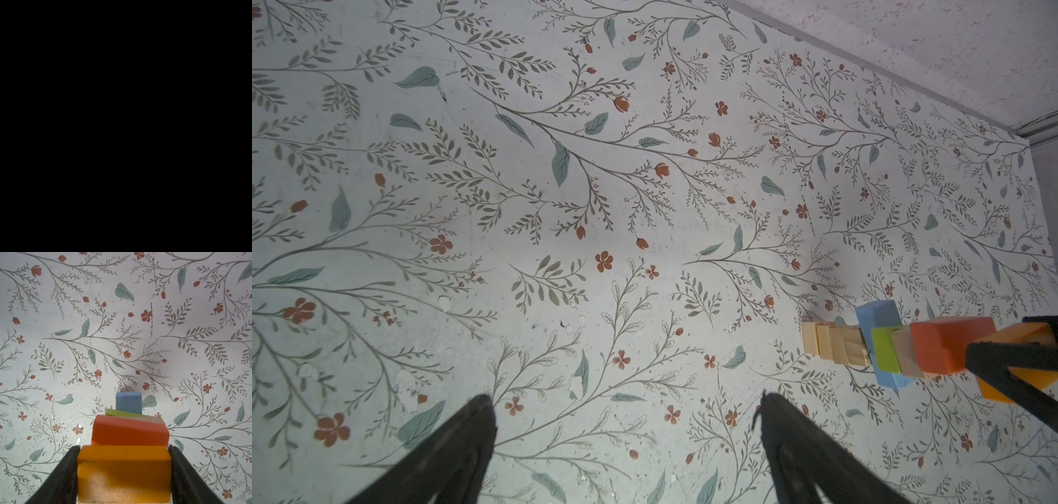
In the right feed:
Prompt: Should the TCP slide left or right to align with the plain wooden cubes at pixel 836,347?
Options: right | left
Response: right

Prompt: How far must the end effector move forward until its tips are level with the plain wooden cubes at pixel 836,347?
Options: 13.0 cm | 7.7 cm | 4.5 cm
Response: 13.0 cm

